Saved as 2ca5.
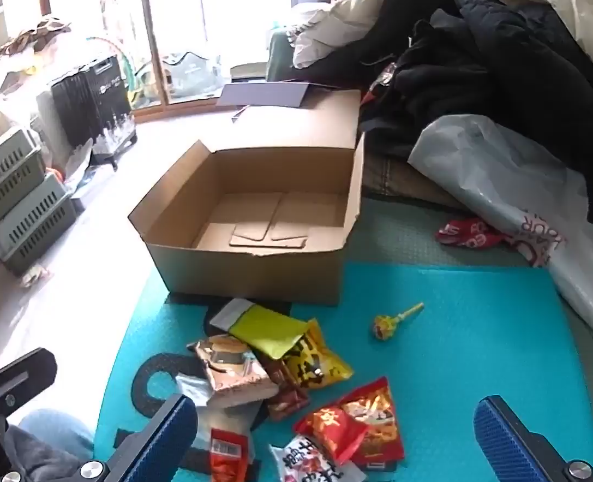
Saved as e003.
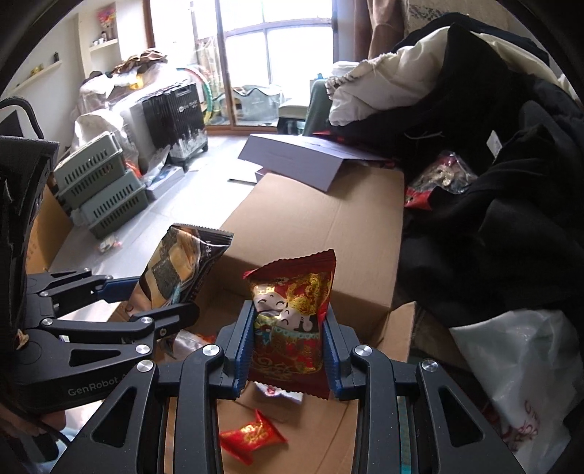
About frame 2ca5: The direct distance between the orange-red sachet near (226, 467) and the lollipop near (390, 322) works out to 22.0 cm.
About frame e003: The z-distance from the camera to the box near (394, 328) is 17.7 cm.
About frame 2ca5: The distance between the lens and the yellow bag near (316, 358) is 30.1 cm.
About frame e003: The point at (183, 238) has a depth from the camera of 16.0 cm.
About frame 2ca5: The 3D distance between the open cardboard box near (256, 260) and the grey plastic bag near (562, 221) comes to 43.0 cm.
